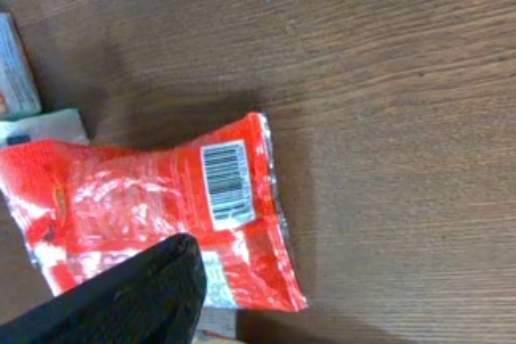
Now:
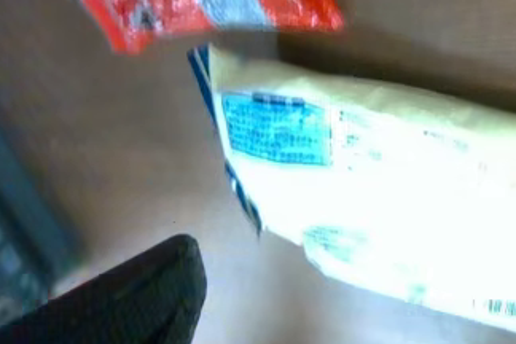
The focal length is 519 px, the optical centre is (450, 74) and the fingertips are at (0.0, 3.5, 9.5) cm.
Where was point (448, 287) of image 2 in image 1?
out of view
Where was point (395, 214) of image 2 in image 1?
out of view
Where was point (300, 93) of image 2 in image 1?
out of view
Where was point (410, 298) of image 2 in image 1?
out of view
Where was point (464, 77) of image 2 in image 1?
out of view
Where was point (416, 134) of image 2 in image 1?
out of view
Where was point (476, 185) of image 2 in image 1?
out of view
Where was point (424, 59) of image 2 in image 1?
[373, 342]
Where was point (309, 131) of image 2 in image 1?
out of view
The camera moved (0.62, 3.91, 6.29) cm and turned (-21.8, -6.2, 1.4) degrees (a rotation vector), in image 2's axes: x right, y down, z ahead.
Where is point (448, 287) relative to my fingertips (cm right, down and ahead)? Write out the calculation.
In image 1: out of view, so can't triangulate
Depth: about 26.7 cm
Right of the camera = (x - centre x) * depth / focal length = (448 - 450) * 26.7 / 519 = -0.1 cm
Down from the camera = (y - centre y) * depth / focal length = (287 - 74) * 26.7 / 519 = 11.0 cm
Offset = (right, down, depth) - fingertips = (-0.1, 11.0, 26.7) - (0.0, 3.5, 9.5) = (-0.1, 7.5, 17.2) cm
Would closing now pinch that exact spot? no
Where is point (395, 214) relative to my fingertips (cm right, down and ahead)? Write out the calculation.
In image 1: out of view, so can't triangulate
Depth: about 25.4 cm
Right of the camera = (x - centre x) * depth / focal length = (395 - 450) * 25.4 / 519 = -2.7 cm
Down from the camera = (y - centre y) * depth / focal length = (214 - 74) * 25.4 / 519 = 6.9 cm
Offset = (right, down, depth) - fingertips = (-2.7, 6.9, 25.4) - (0.0, 3.5, 9.5) = (-2.7, 3.4, 15.9) cm
Would closing now pinch that exact spot? no
